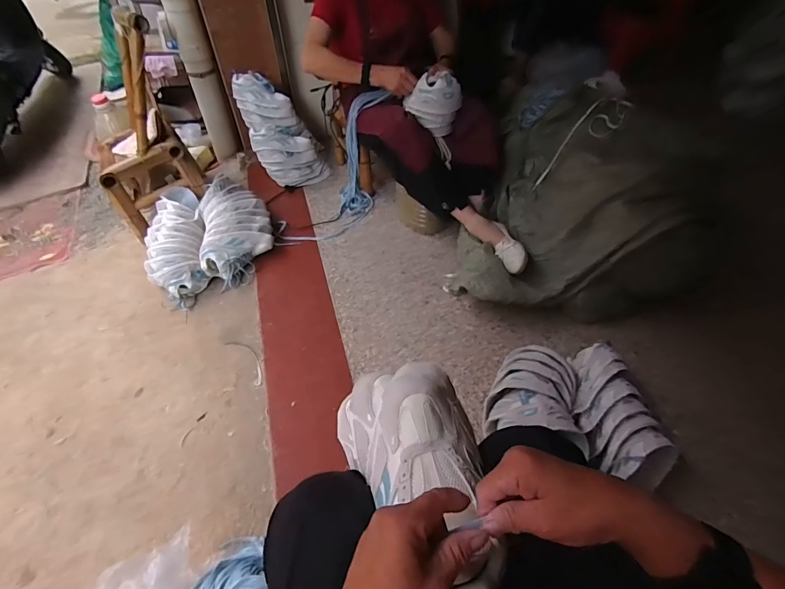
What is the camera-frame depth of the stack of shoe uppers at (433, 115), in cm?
114.5
